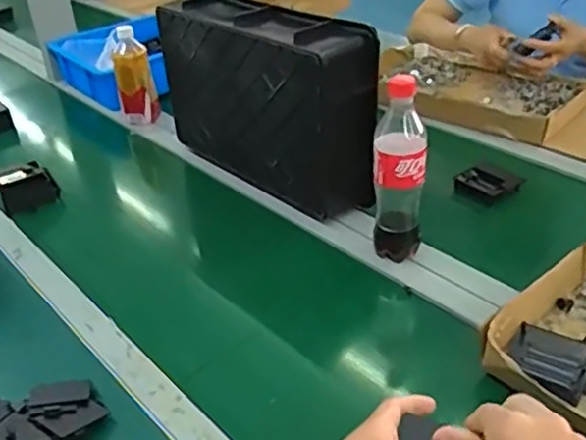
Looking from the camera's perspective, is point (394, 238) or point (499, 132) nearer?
point (394, 238)

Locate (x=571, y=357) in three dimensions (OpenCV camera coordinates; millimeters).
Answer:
(290, 143, 687)

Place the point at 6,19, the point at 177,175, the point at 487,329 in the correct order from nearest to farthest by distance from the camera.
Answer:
the point at 487,329
the point at 177,175
the point at 6,19

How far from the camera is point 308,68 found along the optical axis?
2.750 ft

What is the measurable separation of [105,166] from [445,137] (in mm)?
866

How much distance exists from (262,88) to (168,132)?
1.283 ft

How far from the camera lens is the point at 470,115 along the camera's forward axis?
114.6 centimetres

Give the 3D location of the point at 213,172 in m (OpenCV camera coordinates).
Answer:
(-0.141, -0.084, 1.152)

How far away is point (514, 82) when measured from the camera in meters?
1.32

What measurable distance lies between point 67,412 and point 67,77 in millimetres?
1015

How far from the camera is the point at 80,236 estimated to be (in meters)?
1.58

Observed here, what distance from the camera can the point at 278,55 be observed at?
86.3 cm

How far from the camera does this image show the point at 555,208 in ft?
3.23

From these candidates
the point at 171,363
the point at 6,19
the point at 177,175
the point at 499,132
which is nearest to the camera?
the point at 499,132

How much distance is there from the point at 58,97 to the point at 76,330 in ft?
3.06

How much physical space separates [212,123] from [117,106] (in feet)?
1.18

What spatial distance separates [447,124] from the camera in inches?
45.56

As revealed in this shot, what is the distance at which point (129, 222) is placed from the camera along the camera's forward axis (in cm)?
158.5

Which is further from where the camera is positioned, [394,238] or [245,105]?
[245,105]

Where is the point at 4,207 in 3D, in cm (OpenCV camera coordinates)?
(-47.4, -2.0, 106.0)

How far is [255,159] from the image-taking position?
1008 millimetres

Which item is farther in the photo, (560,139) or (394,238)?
(560,139)

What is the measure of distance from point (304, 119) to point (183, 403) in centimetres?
39.7
